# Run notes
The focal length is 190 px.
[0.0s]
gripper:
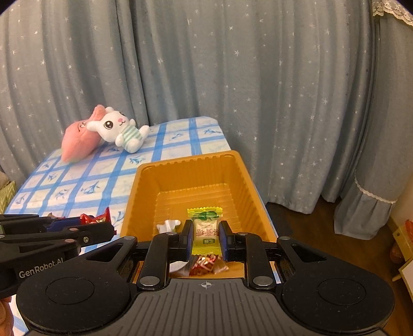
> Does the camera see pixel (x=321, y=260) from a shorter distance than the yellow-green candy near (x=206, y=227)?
yep
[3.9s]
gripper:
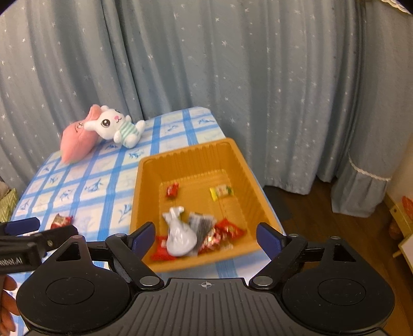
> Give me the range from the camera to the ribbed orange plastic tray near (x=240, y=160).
36 centimetres
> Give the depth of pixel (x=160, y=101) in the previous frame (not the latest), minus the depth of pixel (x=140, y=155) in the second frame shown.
18 centimetres
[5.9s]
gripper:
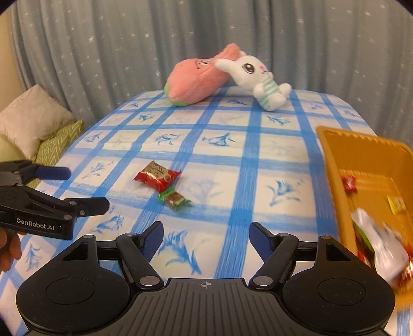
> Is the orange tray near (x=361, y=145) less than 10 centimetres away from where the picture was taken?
nope
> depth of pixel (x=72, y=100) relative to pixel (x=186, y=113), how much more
39 centimetres
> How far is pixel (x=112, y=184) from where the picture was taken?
31 centimetres
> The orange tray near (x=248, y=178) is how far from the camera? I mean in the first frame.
33 centimetres
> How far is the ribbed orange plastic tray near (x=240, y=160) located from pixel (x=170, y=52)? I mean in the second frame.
62 centimetres
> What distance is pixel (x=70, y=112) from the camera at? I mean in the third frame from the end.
70 centimetres
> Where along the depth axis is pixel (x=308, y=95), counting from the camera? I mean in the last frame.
53 centimetres
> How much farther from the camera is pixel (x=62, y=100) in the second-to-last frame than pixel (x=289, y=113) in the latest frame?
21 centimetres
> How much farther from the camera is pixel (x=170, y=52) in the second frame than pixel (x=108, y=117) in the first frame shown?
14 centimetres
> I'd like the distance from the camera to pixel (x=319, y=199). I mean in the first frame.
131 centimetres
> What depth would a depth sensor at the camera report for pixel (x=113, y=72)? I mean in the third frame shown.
74 centimetres
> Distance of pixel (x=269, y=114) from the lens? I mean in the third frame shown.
44 centimetres
